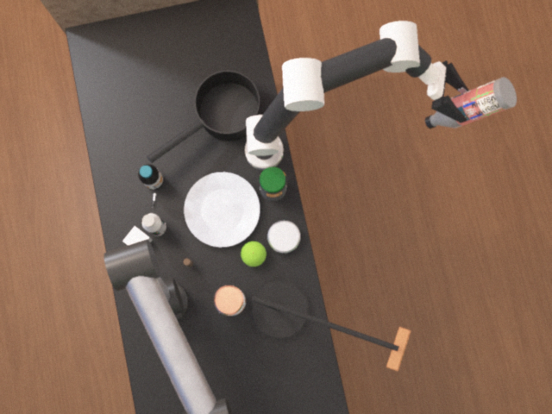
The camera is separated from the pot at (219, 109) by two hundred seven centimetres.
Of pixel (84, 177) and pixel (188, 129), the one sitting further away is pixel (84, 177).
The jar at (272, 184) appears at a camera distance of one hundred ninety-one centimetres.
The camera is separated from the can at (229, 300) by one hundred eighty-nine centimetres.
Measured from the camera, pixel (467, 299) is two hundred ninety-three centimetres away.
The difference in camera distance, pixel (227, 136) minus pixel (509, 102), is thirty-seven centimetres.
